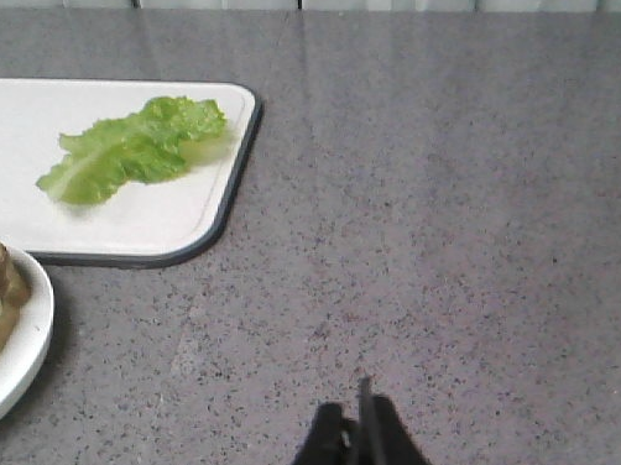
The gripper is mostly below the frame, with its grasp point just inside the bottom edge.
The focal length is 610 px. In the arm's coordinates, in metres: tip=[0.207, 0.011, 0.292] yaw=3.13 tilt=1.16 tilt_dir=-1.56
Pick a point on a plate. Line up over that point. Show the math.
Plate: at (15, 369)
Spot straight below the gripper: below the image
Gap right in the image ≈ -0.200 m
Gap up in the image ≈ 0.154 m
Image right, in the arm's axes = (cos(yaw), sin(yaw)) = (cos(3.13), sin(3.13)) = (-1.000, 0.012)
Image up, in the arm's axes = (-sin(yaw), cos(yaw)) = (-0.012, -1.000)
Move = gap right · image right + gap up · image up = -0.200 · (-1.000, 0.012) + 0.154 · (-0.012, -1.000) = (0.198, -0.156) m
Goal = tip + move = (0.207, 0.011) + (0.198, -0.156) = (0.405, -0.145) m
Length of the move = √(0.198² + (-0.156)²) = 0.252 m
Lined up to begin with (within 0.02 m)? 0.252 ≥ 0.02, so no
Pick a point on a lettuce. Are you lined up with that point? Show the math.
Lettuce: at (139, 146)
Spot straight below the gripper: below the image
Gap right in the image ≈ -0.172 m
Gap up in the image ≈ 0.354 m
Image right, in the arm's axes = (cos(yaw), sin(yaw)) = (cos(3.13), sin(3.13)) = (-1.000, 0.012)
Image up, in the arm's axes = (-sin(yaw), cos(yaw)) = (-0.012, -1.000)
Move = gap right · image right + gap up · image up = -0.172 · (-1.000, 0.012) + 0.354 · (-0.012, -1.000) = (0.168, -0.356) m
Goal = tip + move = (0.207, 0.011) + (0.168, -0.356) = (0.375, -0.345) m
Length of the move = √(0.168² + (-0.356)²) = 0.394 m
Lined up (within 0.02 m)? 0.394 ≥ 0.02, so no
